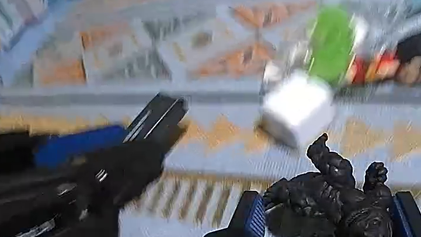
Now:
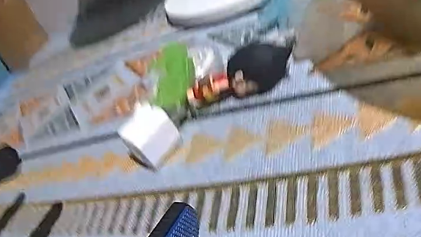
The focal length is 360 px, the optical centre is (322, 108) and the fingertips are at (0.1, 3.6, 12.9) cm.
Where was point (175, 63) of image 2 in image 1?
[338, 32]
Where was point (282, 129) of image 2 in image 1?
out of view
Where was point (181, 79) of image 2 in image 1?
[343, 52]
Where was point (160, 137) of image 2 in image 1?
[318, 117]
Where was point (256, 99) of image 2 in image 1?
out of view
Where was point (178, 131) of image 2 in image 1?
[332, 112]
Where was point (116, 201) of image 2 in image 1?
[243, 184]
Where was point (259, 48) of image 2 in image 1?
out of view
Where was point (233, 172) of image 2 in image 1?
[408, 174]
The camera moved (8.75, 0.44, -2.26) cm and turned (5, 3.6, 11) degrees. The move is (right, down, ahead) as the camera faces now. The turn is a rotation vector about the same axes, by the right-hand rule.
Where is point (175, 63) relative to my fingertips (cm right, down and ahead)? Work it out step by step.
In image 1: (338, 32)
Lens distortion: too large to triangulate
Depth by eye: about 22.5 cm
Right of the camera: about -9.8 cm
Down from the camera: about -3.0 cm
From the fingertips = (right, down, depth) - fingertips = (-9.8, -3.0, 22.5) - (0.1, 3.6, 12.9) = (-9.9, -6.6, 9.6) cm
Between the fingers? no
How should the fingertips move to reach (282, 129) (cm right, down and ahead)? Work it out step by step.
In image 1: out of view, so can't triangulate
Depth by eye: about 20.9 cm
Right of the camera = (x - centre x) * depth / focal length = (282 - 322) * 20.9 / 360 = -2.3 cm
Down from the camera = (y - centre y) * depth / focal length = (129 - 108) * 20.9 / 360 = 1.2 cm
From the fingertips = (right, down, depth) - fingertips = (-2.3, 1.2, 20.9) - (0.1, 3.6, 12.9) = (-2.4, -2.4, 8.0) cm
Between the fingers? no
